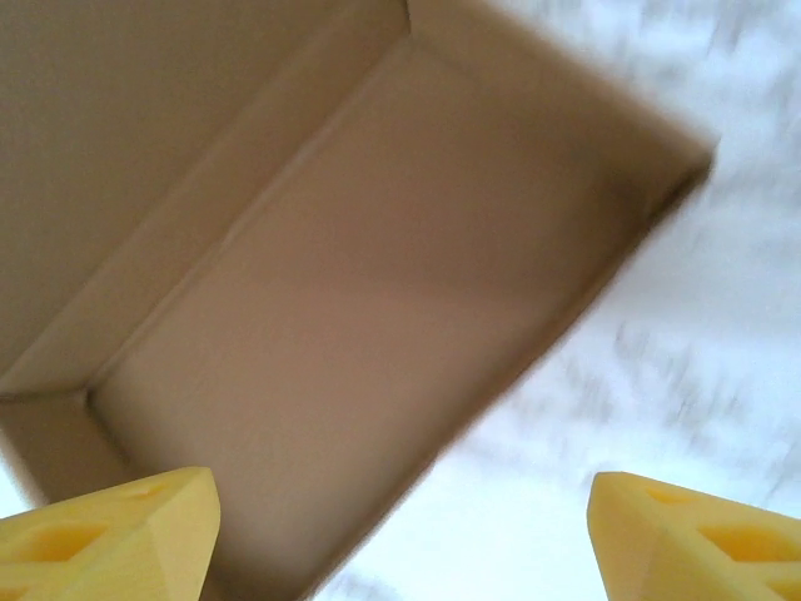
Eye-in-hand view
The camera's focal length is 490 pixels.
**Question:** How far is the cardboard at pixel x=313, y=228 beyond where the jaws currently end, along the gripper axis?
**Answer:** 179 mm.

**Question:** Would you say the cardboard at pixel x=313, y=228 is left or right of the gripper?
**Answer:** Left.

